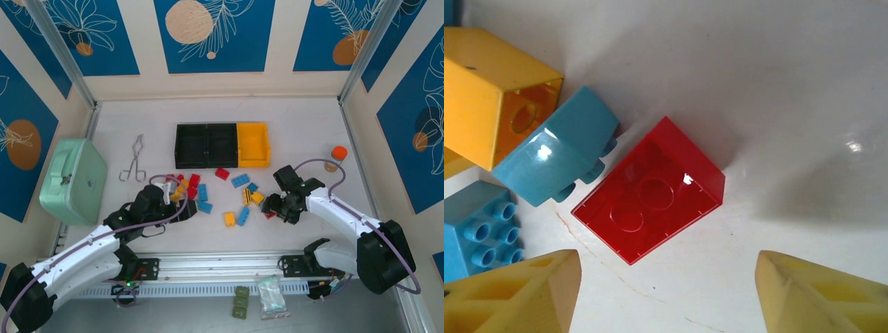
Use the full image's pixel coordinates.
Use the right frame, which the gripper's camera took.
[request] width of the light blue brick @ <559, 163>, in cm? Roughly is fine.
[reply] Something like 2 centimetres.
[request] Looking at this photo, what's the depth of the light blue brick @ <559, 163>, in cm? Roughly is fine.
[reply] Approximately 8 centimetres.
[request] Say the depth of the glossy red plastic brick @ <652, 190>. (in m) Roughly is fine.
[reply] About 0.09 metres.
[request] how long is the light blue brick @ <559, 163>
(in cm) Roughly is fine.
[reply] 4 centimetres end to end.
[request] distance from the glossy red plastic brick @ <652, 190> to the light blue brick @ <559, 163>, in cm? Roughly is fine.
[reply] 3 centimetres or so.
